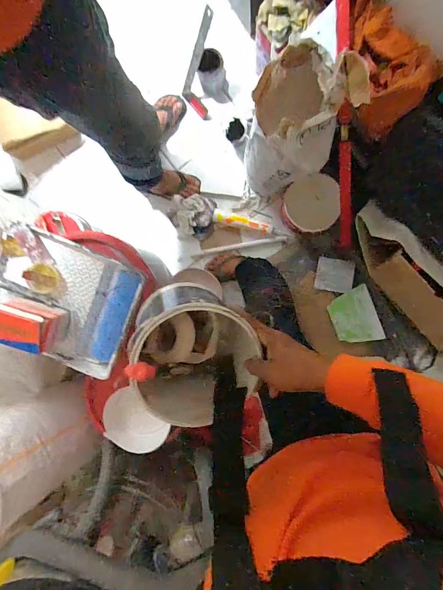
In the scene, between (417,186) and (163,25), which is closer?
(417,186)

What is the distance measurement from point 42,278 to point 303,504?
731mm

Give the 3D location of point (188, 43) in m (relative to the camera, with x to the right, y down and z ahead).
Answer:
(-0.110, -0.831, 1.089)

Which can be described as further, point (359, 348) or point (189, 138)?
point (189, 138)

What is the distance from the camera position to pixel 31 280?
0.780 metres

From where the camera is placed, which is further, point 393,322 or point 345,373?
point 393,322

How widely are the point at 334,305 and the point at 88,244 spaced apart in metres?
0.705

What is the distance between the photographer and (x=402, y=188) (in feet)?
2.628

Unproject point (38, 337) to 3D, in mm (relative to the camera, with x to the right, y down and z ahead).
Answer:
(-397, 92, 714)

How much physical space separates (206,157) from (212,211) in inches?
7.30

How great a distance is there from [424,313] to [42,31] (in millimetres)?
953

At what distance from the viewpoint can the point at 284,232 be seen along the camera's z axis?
1112 millimetres

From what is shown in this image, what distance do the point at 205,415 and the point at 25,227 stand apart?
1.999 ft

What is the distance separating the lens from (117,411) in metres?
0.842

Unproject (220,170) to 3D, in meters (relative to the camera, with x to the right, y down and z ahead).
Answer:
(-0.004, -0.432, 1.139)

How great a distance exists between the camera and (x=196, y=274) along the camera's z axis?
1.122 meters

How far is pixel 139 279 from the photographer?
77.1 cm

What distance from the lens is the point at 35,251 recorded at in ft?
2.580

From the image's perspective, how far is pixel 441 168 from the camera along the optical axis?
735mm

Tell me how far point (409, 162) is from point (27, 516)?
48.14 inches

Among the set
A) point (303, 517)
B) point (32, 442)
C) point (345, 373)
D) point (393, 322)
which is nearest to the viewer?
point (303, 517)

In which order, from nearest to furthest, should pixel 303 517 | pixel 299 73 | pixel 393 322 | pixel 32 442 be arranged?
pixel 303 517 → pixel 299 73 → pixel 32 442 → pixel 393 322

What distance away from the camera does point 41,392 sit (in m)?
0.876
